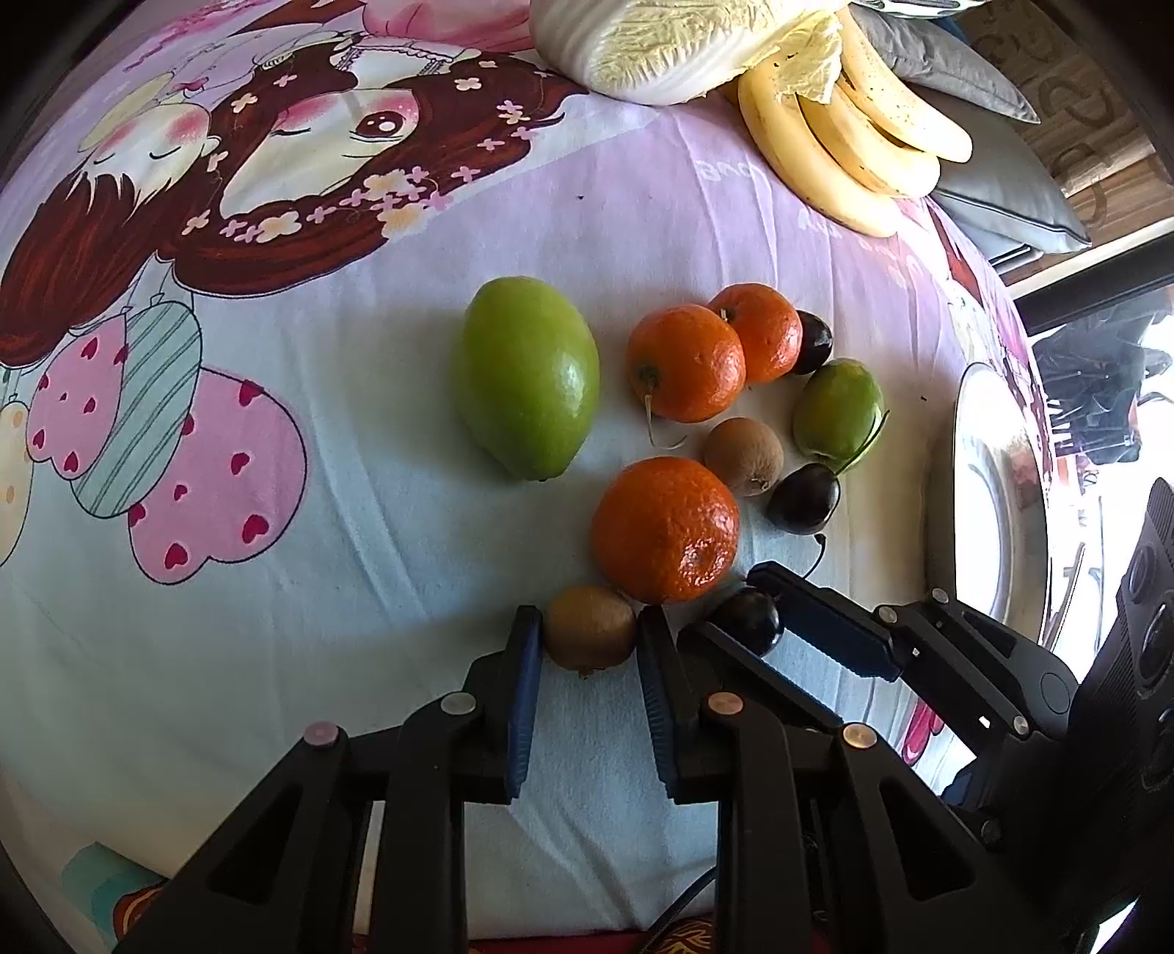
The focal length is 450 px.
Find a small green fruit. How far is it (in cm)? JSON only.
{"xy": [838, 406], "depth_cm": 14.4}
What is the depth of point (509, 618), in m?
0.12
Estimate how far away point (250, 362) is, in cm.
10.2
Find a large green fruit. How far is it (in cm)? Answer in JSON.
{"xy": [524, 376], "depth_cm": 10.0}
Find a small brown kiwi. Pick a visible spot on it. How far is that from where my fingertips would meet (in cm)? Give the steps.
Where the fingertips would meet: pixel (584, 622), depth ≈ 13.1 cm
Small brown kiwi: pixel (588, 629), depth ≈ 11.0 cm
Forward = object depth - fingertip depth = 11.0 - 13.1 = -2.1 cm
Right of the fingertips ≈ 0.1 cm
Down from the fingertips ≈ -0.4 cm
Straight-line distance = sqrt(forward^2 + right^2 + down^2) = sqrt((-2.1)^2 + 0.1^2 + (-0.4)^2) = 2.1 cm
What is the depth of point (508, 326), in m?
0.10
